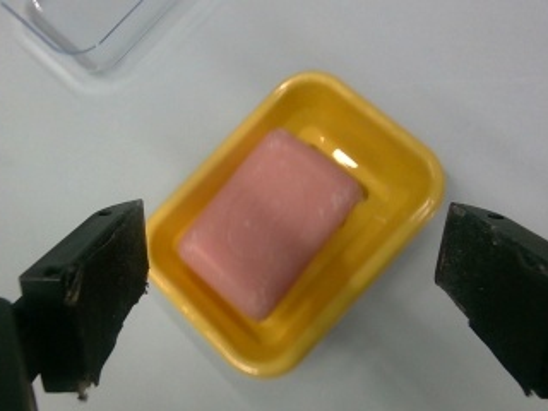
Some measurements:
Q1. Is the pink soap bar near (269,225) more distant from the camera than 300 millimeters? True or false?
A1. False.

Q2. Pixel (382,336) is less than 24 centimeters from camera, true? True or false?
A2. True.

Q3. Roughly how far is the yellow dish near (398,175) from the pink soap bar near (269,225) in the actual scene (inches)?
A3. 2.7 inches.

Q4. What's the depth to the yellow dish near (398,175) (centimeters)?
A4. 18.2 centimeters.

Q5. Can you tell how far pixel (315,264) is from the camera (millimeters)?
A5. 182 millimeters.

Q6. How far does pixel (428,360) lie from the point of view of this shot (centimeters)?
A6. 18.2 centimeters.

